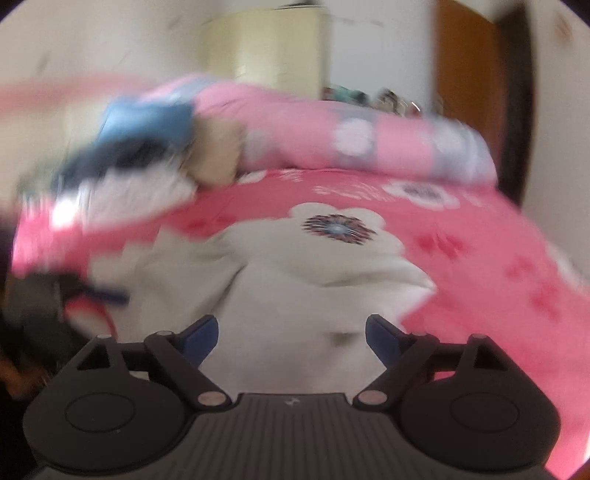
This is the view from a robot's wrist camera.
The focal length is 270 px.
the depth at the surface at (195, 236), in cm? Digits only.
47.8
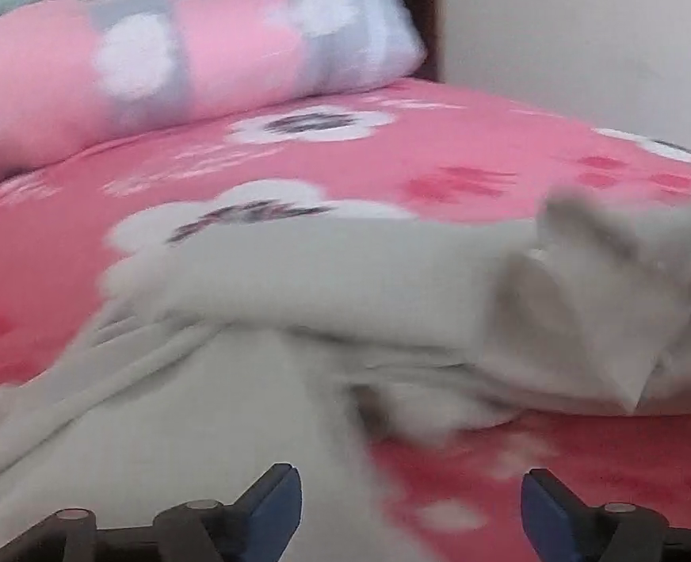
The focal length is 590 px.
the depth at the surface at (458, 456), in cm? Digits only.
21.6
